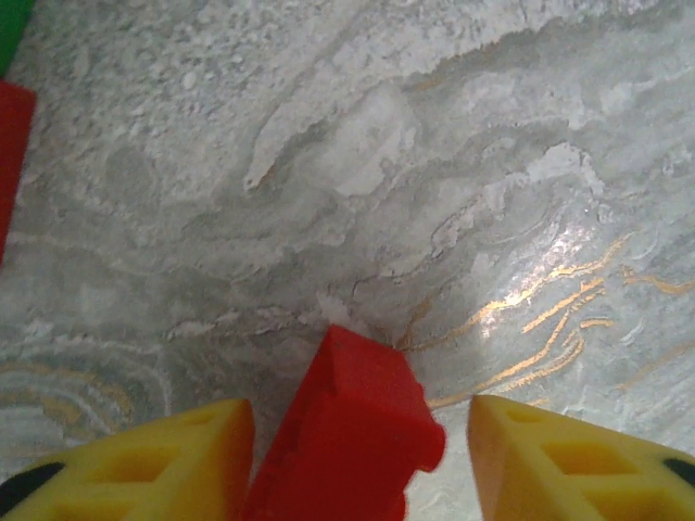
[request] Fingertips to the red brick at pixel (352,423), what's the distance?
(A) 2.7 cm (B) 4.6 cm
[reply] A
